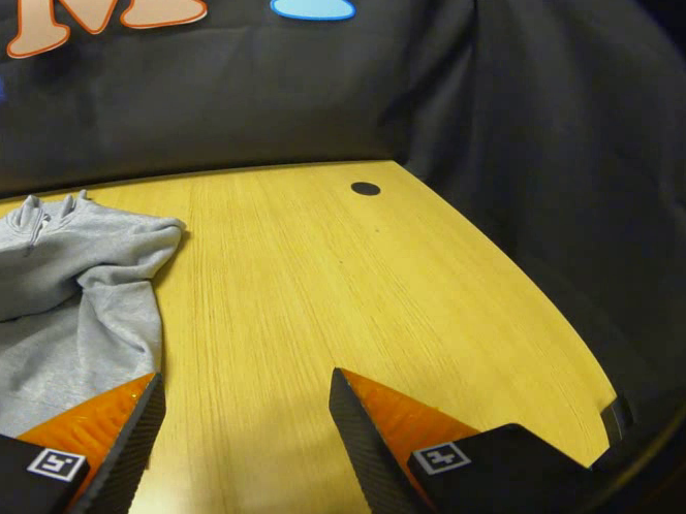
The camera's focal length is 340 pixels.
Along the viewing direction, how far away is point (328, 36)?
approx. 51.1 centimeters
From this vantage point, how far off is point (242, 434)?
approx. 22.6 centimeters
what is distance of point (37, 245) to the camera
approx. 33.7 centimeters
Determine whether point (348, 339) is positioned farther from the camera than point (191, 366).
yes
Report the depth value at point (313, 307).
approx. 35.9 centimeters
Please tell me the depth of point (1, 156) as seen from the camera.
approx. 36.0 centimeters
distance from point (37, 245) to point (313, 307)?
approx. 42.1 centimeters
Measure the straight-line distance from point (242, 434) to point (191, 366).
approx. 8.9 centimeters
